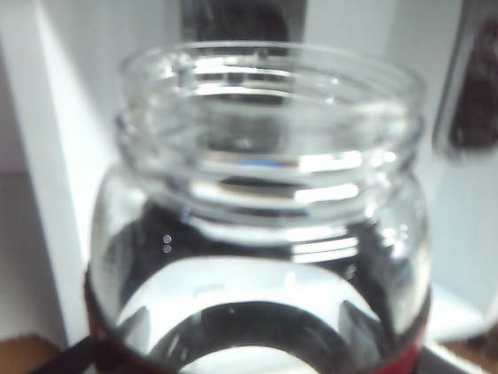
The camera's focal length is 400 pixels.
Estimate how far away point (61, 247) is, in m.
0.155
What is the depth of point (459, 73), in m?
0.151
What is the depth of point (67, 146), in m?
0.134
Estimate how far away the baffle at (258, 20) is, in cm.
13.0
